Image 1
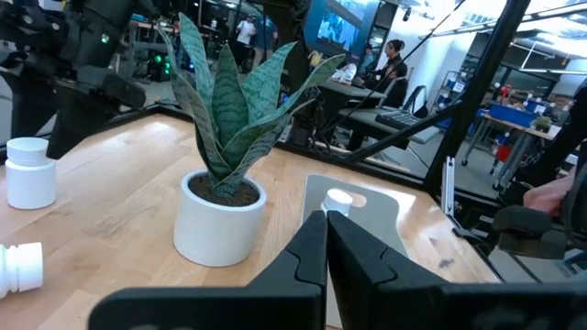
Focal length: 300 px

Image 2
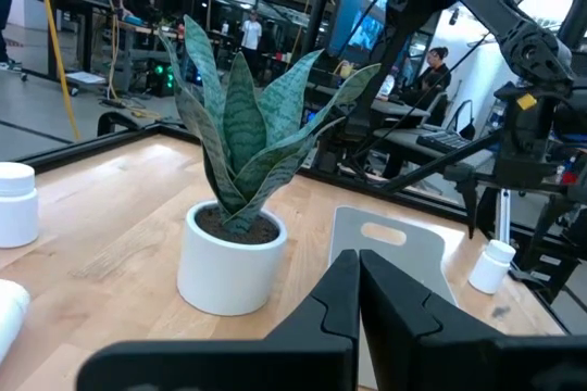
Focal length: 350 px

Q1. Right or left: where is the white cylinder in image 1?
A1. left

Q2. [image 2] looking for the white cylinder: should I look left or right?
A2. right

